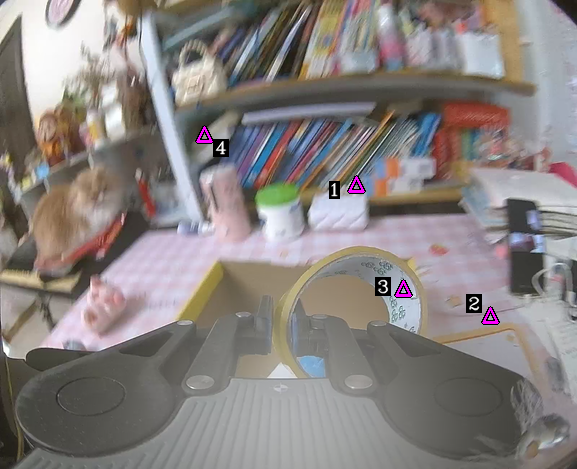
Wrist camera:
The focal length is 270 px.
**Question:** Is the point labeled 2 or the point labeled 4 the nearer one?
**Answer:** the point labeled 2

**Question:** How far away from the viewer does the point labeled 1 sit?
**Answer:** 65.0 centimeters

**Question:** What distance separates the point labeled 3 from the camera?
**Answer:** 12.9 centimeters

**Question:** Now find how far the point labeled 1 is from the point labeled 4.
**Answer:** 40.9 centimeters

